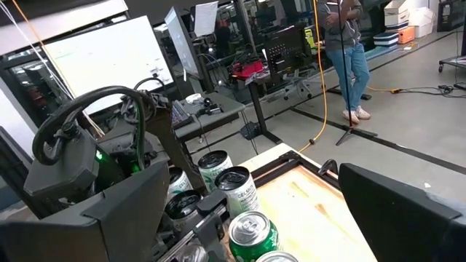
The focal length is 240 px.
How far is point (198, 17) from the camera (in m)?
2.941
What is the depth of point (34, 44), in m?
2.753
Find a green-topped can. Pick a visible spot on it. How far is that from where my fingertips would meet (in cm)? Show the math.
Where the fingertips would meet: at (260, 171), depth ≈ 10.9 cm
Green-topped can: at (251, 233), depth ≈ 28.5 cm
Ahead = object depth - fingertip depth = 28.5 - 10.9 = 17.6 cm
Right of the fingertips ≈ 0.6 cm
Down from the fingertips ≈ 10.5 cm
Total distance = √(ahead² + right² + down²) = √(17.6² + 0.6² + 10.5²) = 20.5 cm
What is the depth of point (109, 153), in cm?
26.7
